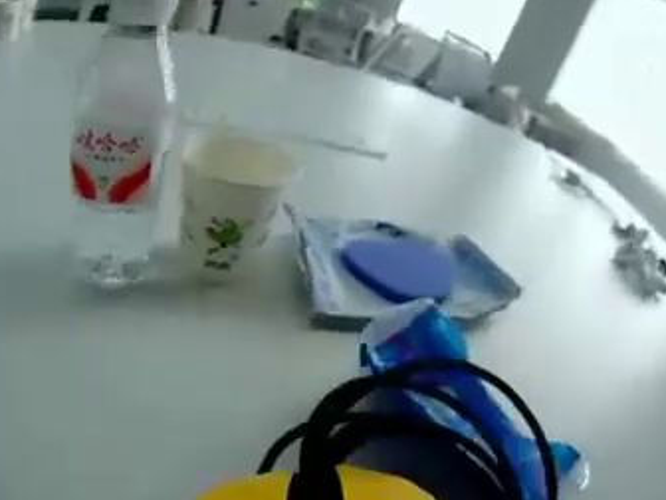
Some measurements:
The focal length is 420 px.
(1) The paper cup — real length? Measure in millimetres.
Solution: about 96 mm
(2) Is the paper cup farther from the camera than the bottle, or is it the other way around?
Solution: the paper cup
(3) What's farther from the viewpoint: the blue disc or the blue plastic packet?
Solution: the blue disc
